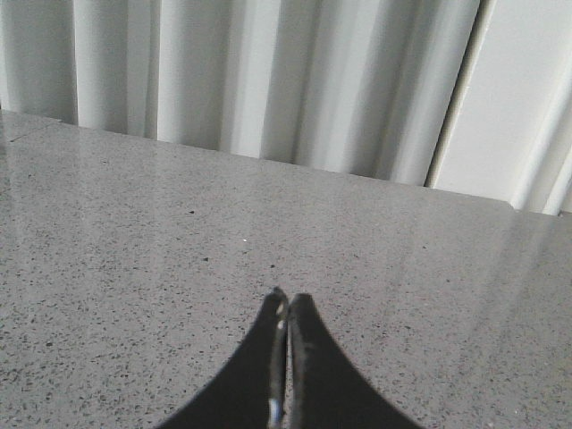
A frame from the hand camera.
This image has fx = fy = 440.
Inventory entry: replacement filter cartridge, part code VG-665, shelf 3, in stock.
How far off is the pale pleated curtain at column 269, row 79 from whoever took this picture in inches? Reply in plain English. Answer: About 24.5 in from the camera.
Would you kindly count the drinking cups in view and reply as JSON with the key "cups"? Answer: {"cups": 0}
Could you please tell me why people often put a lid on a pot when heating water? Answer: A lid keeps the heat in, so the water boils sooner.
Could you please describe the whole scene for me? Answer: A grey surface covered in small dark flecks fills most of the view, with nothing set out on it. Behind it is a pale backdrop with vertical folds, and dark gripper parts show at the bottom edge.
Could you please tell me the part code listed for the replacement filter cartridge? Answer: The part code listed is VG-665.
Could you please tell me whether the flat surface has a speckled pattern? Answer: Yes, it is speckled.
How far from the camera would you say the surface at column 497, row 265 is in inches? Reply in plain English. Answer: Around 18.1 in.
